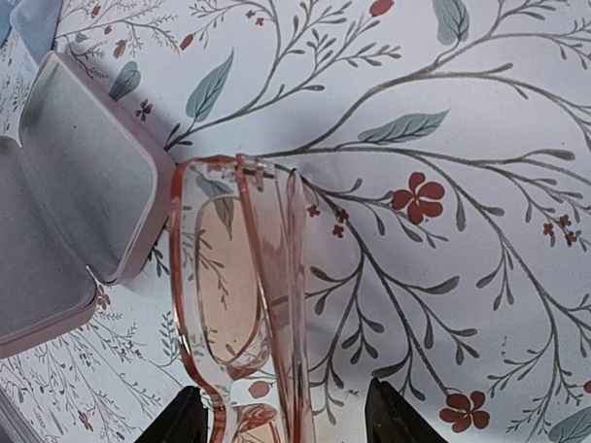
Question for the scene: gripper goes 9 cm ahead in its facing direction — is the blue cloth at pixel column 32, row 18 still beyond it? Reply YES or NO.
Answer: YES.
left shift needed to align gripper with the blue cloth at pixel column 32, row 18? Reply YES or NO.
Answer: YES.
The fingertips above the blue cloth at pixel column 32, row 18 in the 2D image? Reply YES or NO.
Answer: NO.
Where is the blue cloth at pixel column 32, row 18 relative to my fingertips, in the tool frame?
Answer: 18.7 cm left; 16.1 cm up; 15.3 cm forward.
